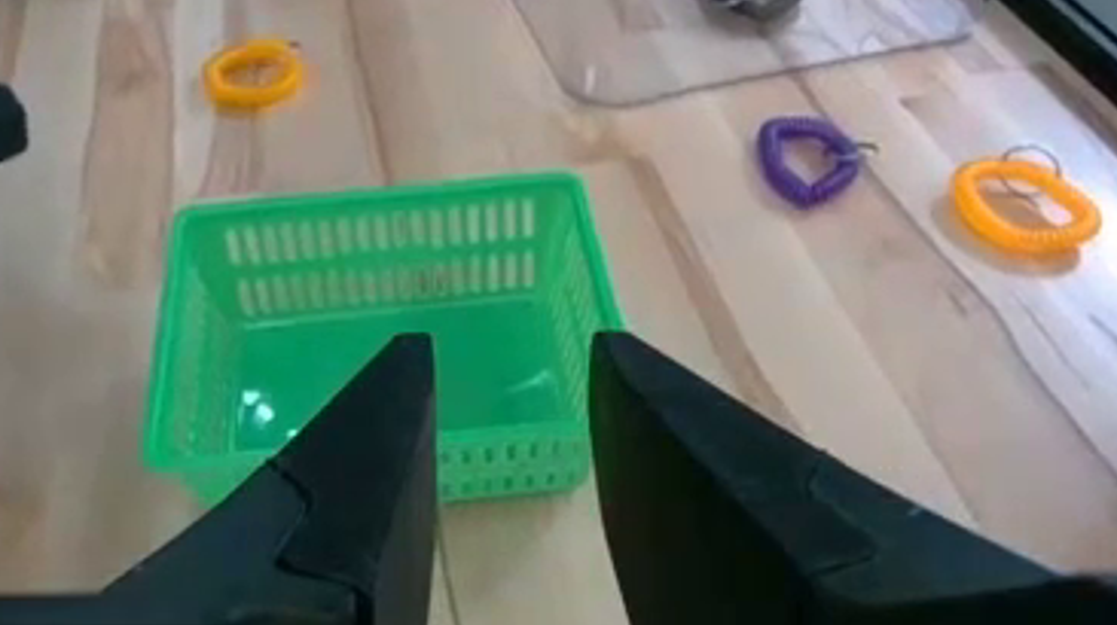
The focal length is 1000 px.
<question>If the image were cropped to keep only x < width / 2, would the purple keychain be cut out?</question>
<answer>Yes.</answer>
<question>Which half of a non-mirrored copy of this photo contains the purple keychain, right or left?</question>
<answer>Right.</answer>
